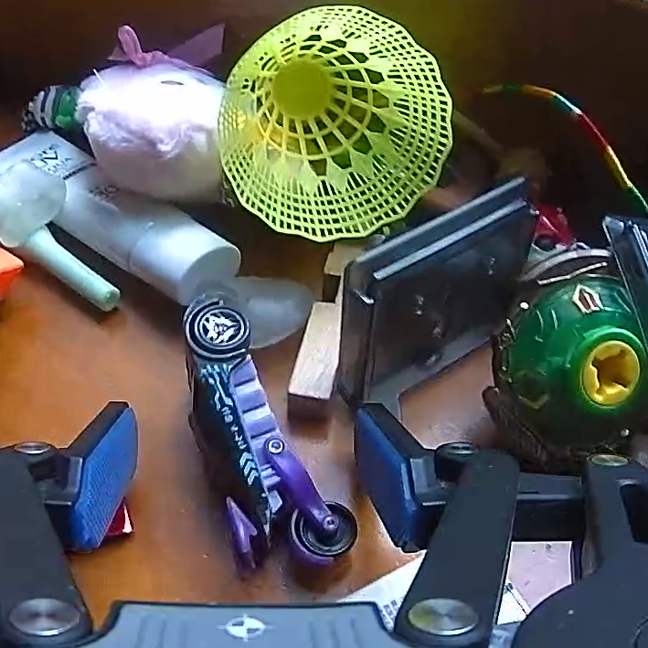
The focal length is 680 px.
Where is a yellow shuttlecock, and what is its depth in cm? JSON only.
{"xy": [333, 114], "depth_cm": 19.2}
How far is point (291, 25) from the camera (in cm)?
16.4
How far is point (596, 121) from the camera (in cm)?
19.4
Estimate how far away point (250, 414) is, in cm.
13.6
